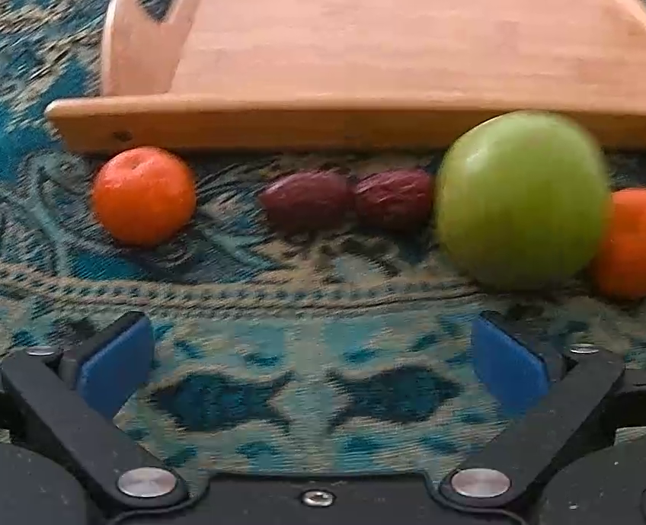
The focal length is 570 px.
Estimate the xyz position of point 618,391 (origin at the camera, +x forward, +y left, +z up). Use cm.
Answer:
(8.6, -5.0, -2.3)

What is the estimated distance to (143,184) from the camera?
0.18 meters

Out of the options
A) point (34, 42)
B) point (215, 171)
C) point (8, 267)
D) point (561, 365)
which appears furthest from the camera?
point (34, 42)

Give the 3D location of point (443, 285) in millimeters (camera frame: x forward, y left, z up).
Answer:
(184, -39, -8)

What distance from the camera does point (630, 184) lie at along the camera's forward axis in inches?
8.75

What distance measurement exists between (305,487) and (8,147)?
0.22 m

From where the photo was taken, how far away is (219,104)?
0.685ft

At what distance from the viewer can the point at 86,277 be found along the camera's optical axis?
180mm

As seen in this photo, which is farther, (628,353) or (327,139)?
(327,139)

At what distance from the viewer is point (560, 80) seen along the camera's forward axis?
265mm

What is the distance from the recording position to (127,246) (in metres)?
0.19

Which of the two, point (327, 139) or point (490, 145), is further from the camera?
point (327, 139)

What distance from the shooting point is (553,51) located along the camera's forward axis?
285mm

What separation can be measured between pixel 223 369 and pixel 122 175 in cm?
7.4

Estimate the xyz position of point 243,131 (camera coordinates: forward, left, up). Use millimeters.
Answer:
(217, 31, 51)

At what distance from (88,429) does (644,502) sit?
73 millimetres

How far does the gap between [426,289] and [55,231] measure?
5.21 inches

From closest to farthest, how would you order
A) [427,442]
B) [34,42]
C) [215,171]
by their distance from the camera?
[427,442] → [215,171] → [34,42]

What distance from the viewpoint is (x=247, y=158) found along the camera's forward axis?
22.6cm

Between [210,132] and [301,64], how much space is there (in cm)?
7.6

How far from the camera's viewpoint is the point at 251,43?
0.917 ft

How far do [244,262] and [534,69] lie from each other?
188 millimetres

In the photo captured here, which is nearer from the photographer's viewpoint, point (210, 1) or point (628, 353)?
point (628, 353)
